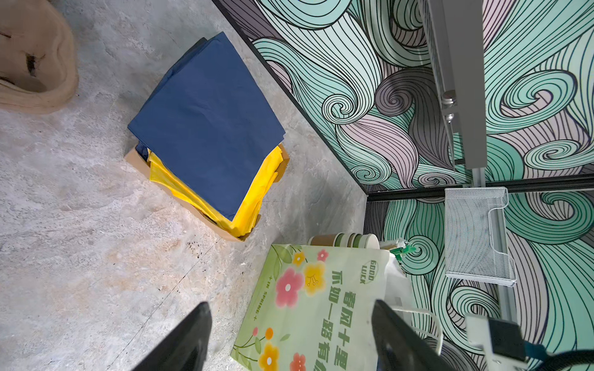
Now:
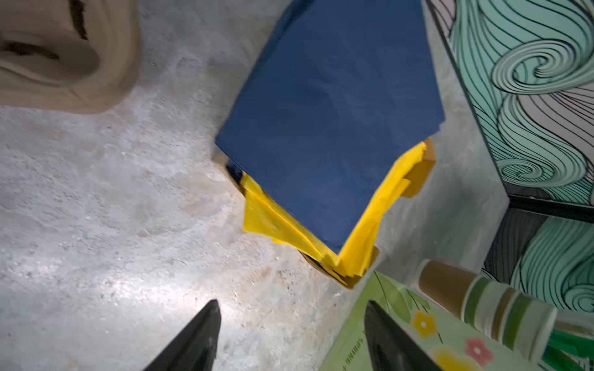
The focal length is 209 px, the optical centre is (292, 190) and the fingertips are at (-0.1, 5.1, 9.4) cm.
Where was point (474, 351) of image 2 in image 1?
[321, 256]
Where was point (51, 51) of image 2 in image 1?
[10, 80]
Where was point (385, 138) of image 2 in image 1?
[250, 143]
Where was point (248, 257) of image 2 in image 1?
[159, 231]
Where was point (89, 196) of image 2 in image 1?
[19, 178]
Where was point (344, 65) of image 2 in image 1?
[211, 99]
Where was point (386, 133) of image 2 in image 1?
[250, 140]
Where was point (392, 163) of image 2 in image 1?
[262, 160]
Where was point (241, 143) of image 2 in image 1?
[145, 131]
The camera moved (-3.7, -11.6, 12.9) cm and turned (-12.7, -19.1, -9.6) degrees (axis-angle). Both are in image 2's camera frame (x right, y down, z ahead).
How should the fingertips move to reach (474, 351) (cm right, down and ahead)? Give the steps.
Match in image 1: (321, 256)
Lens distortion: small
Corrected for the turn = (321, 256) rotated by (12.7, 19.1, 9.6) degrees = (386, 222)
Shift in y = 222 - 351 = -129 px
Pixels from centre = 222 - 190 = 32 px
Depth = (focal length · move down - pixels from centre · move ahead) / shift = (209 · (-11.6) - 32 · 12.9) / (-129) = (-2424.4 - 412.8) / (-129) = -2837.2 / (-129) = 22.0 cm
Right of the camera ≈ 19.4 cm
Down from the camera ≈ 15.9 cm
From the fingertips = (right, down, depth) - fingertips = (19.4, 15.9, 22.0) - (-0.1, 5.1, 9.4) = (19.5, 10.8, 12.6) cm
Is that point where the fingertips would close? no
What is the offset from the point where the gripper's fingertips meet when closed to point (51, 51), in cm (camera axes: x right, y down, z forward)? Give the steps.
Match in image 1: (10, 80)
Lens distortion: small
Corrected for the turn = (10, 80) rotated by (12.7, 19.1, 9.6) degrees = (145, 23)
Shift in x = 145 - 51 = 94 px
Pixels from centre = 145 - 292 = -147 px
Depth = (focal length · move right - pixels from centre · move ahead) / shift = (209 · (-3.7) - (-147) · 12.9) / 94 = (-773.3 - (-1896.3)) / 94 = 1123 / 94 = 11.9 cm
Right of the camera ≈ -13.8 cm
Down from the camera ≈ -7.5 cm
From the fingertips = (right, down, depth) - fingertips = (-13.8, -7.5, 11.9) - (-0.1, 5.1, 9.4) = (-13.7, -12.6, 2.5) cm
Is that point where the fingertips would close? no
